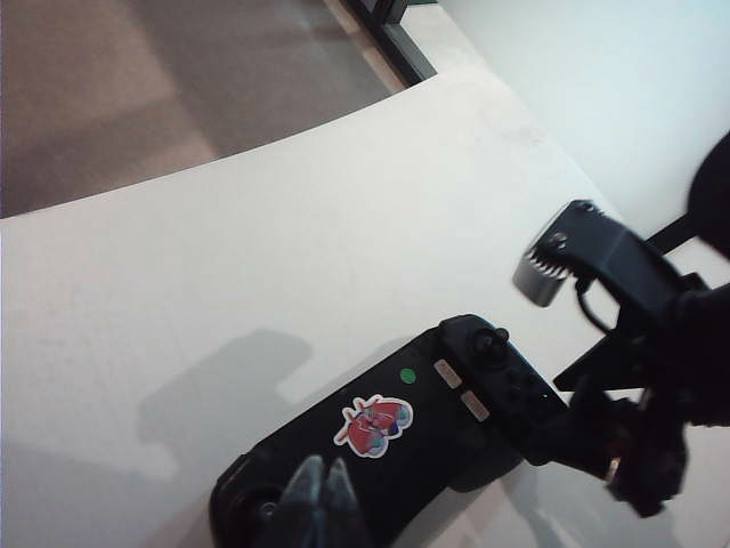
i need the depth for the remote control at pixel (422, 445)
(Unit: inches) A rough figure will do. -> 12 inches or so.
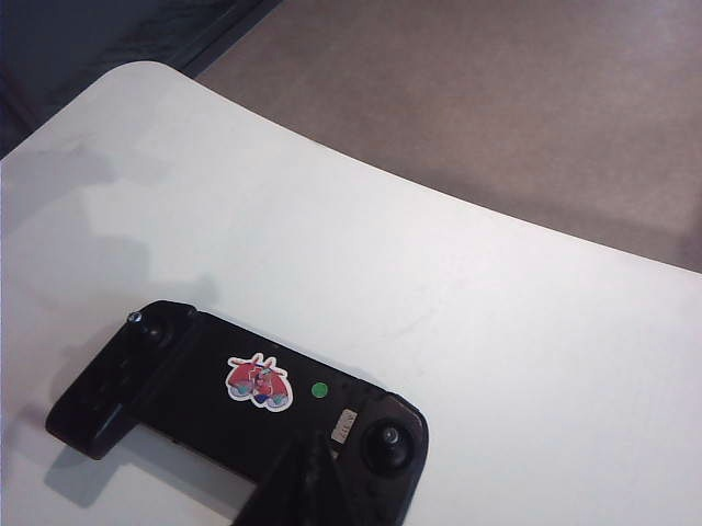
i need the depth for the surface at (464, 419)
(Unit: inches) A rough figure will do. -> 13 inches or so.
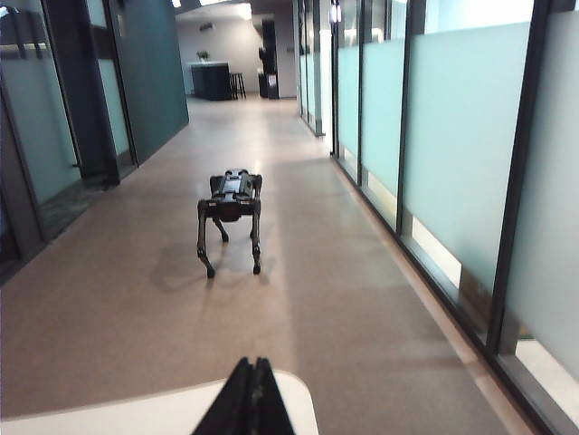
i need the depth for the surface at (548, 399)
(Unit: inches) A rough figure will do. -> 55 inches or so.
